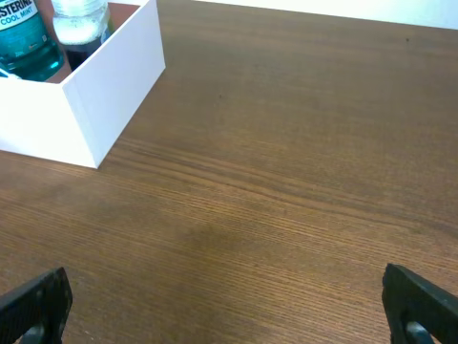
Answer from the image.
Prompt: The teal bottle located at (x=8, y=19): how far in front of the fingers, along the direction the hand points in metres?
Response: Roughly 0.295 m

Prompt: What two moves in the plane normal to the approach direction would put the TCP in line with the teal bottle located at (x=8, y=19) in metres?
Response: 0.229 m to the left / 0.082 m up

